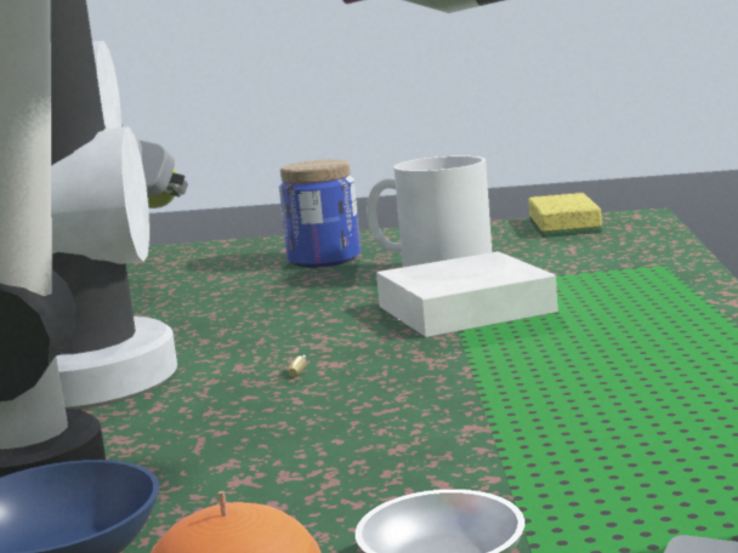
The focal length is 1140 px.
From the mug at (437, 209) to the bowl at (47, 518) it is 54.7 cm.
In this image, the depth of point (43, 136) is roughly 65.4 cm.
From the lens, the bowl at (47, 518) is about 64.0 cm away.
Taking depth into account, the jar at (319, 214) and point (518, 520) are 68.9 cm apart.
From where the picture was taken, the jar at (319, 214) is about 120.2 cm away.
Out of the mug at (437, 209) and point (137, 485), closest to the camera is point (137, 485).
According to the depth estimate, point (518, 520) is 54.9 cm from the camera.
